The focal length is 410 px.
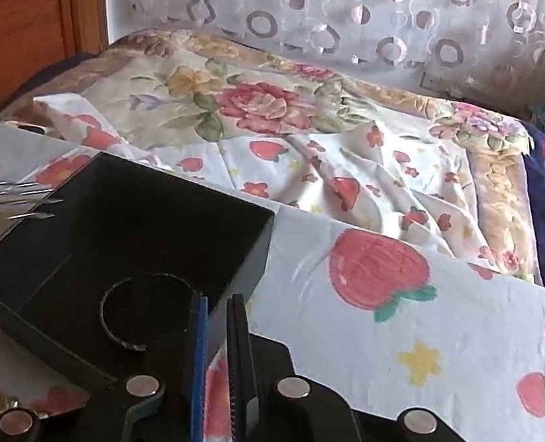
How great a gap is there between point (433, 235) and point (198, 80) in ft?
2.483

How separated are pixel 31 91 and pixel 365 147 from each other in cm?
85.9

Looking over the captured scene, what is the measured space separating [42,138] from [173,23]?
6.296ft

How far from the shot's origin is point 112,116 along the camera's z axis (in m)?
0.874

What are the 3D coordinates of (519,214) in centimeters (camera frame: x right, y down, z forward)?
(57.8, -1.1, 81.8)

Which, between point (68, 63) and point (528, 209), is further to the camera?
point (68, 63)

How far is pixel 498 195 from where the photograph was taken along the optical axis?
2.815ft

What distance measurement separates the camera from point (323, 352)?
9.17 inches

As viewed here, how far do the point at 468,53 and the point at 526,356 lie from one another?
73.10 inches

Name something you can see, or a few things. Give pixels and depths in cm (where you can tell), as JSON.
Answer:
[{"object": "strawberry-print cloth", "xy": [416, 343], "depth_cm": 24.3}, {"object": "dark bangle", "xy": [147, 309]}]

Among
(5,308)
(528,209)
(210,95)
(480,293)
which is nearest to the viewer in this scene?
(5,308)

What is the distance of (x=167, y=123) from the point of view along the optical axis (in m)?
0.909

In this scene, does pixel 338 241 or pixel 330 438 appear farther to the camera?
pixel 338 241

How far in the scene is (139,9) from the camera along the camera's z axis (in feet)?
6.397

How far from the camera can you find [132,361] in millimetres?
209

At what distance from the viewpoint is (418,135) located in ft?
3.368

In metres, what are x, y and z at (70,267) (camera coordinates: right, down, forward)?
(-0.135, 0.032, 0.248)

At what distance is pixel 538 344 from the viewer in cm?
24.7
